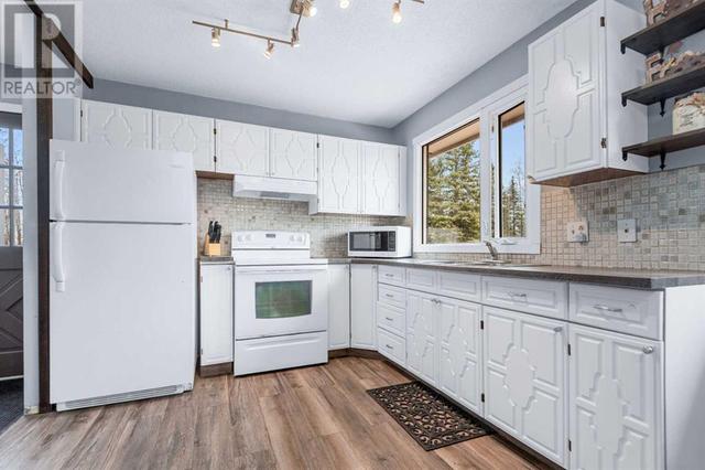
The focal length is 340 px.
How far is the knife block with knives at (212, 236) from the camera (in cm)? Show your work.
Edge pixels: (213, 220), (212, 256)
Physical span ≈ 34.6 cm
Apparent span = sqrt((213 - 212)^2 + (256 - 220)^2) = 36 px
Distance = focal length * physical span / apparent span = 340 * 34.6 / 36 = 326.8 cm
